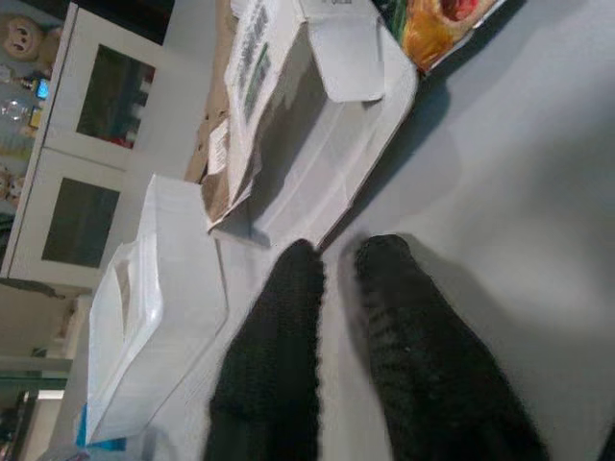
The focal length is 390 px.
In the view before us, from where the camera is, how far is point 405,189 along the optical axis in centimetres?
10.3

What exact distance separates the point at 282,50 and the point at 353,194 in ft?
0.155

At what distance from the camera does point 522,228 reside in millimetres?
76

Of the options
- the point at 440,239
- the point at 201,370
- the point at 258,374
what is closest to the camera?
the point at 258,374

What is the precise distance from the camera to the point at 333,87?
10.1 cm

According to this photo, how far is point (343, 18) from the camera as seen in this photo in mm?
102

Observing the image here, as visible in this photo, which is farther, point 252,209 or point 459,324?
point 252,209

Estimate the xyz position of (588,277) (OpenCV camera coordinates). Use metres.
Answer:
(0.047, 0.008, 0.066)

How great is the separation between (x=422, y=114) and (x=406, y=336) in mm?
62

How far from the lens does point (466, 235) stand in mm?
86

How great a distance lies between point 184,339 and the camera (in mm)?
184

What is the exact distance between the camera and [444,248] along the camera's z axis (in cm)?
9.0

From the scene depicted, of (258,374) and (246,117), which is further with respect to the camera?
(246,117)

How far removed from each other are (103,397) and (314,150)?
19.3 cm

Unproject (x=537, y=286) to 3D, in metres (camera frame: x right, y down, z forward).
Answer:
(0.042, 0.010, 0.072)

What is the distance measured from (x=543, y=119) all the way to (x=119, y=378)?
216mm

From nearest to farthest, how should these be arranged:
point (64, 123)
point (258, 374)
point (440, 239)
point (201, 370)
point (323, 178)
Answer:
point (258, 374)
point (440, 239)
point (323, 178)
point (201, 370)
point (64, 123)

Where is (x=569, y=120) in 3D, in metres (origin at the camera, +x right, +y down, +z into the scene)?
(0.049, -0.021, 0.073)

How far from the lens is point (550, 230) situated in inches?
2.83

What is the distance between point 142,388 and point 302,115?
165 millimetres

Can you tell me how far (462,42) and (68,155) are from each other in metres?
1.147

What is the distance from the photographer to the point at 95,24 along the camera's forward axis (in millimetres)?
975

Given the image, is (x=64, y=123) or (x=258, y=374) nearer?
(x=258, y=374)
